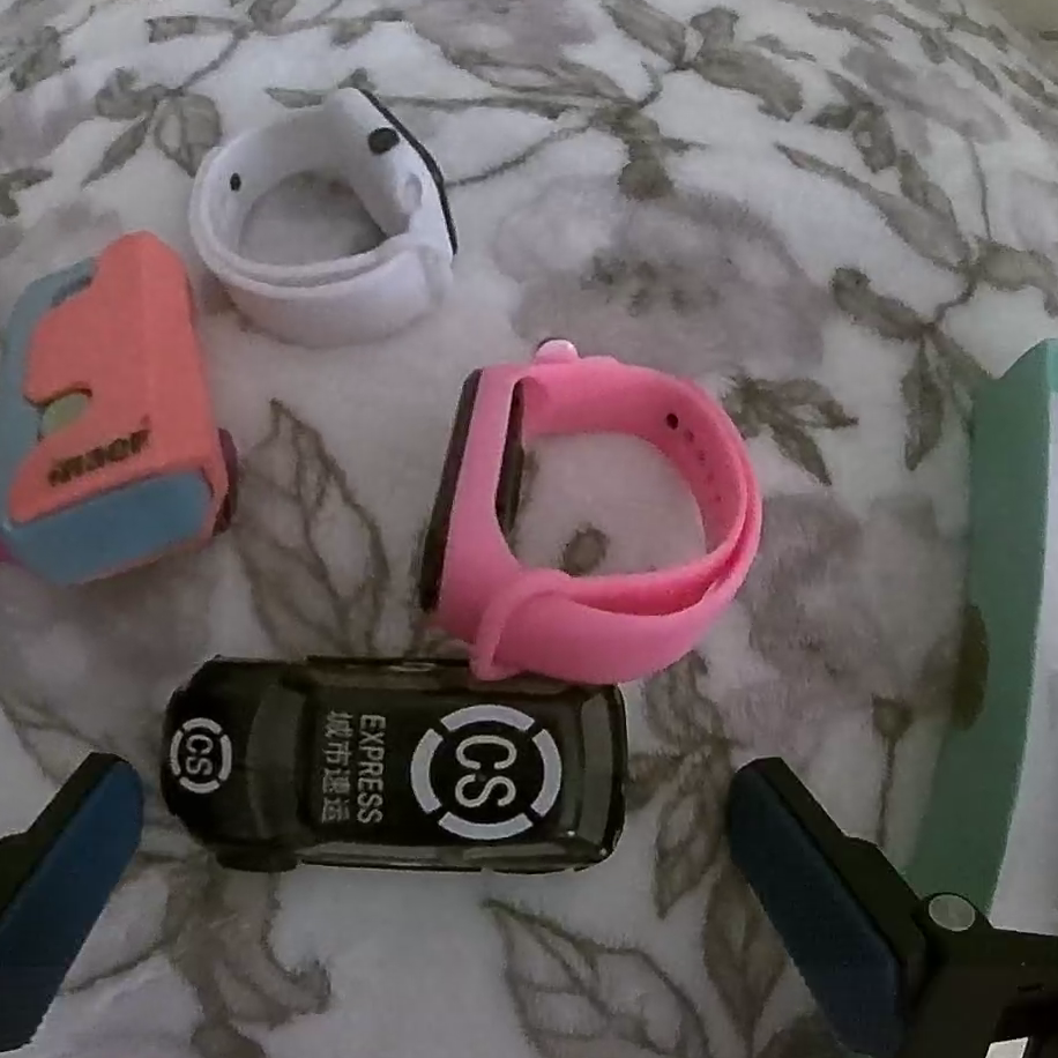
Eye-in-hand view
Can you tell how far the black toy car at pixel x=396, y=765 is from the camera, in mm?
Depth: 87 millimeters.
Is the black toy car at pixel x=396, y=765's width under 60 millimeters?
yes
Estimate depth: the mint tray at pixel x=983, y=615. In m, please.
The mint tray at pixel x=983, y=615 sits about 0.103 meters away.
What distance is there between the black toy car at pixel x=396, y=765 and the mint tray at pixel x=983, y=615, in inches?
The distance is about 4.3 inches.
